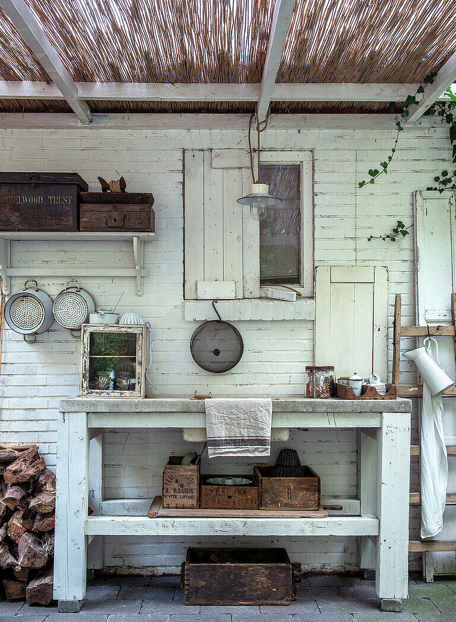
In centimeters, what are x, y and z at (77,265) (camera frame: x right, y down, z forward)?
(-111, -34, 380)

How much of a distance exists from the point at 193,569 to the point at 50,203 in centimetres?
255

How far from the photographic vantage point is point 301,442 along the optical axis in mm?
3800

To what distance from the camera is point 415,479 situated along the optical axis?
3793 mm

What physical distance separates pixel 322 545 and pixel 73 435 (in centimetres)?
197

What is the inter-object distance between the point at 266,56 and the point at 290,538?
324 centimetres

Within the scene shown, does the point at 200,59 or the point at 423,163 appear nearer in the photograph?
the point at 200,59

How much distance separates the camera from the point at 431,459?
3.60 meters

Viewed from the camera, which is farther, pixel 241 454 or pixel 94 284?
pixel 94 284

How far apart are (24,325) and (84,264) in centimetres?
60

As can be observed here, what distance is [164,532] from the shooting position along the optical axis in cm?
317

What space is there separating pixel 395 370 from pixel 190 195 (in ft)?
6.44

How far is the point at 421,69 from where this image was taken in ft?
10.8

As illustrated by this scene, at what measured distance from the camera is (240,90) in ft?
11.3

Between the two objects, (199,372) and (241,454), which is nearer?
(241,454)

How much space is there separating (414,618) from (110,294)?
2880 mm

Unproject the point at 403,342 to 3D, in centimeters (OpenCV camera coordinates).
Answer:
(131, 24, 383)

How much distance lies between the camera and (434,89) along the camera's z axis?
334 centimetres

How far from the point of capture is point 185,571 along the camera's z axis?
324 cm

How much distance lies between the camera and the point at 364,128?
3.83 metres

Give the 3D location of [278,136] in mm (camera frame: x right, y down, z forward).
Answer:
(379, -1301, 3821)
